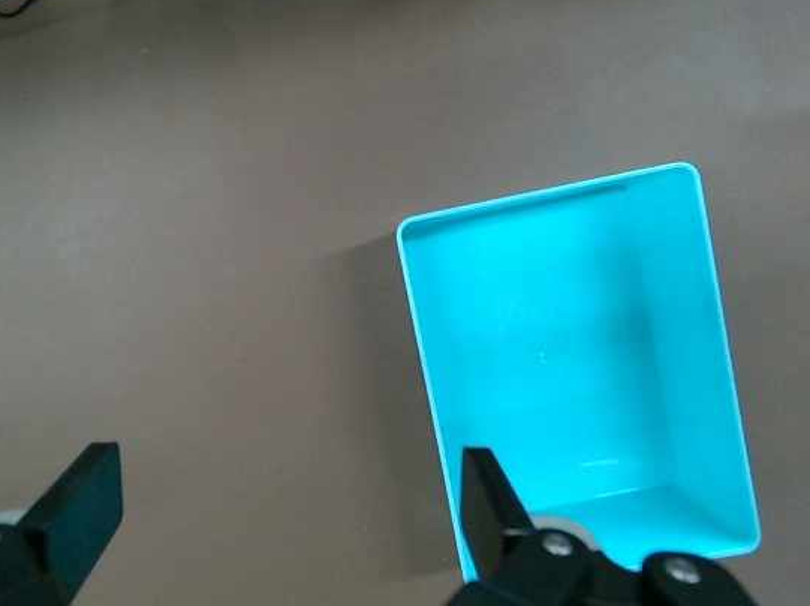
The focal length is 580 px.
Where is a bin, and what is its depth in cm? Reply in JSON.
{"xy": [571, 367], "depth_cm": 55.7}
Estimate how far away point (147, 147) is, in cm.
56.8
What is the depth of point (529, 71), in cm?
55.3
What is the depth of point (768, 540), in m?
0.56
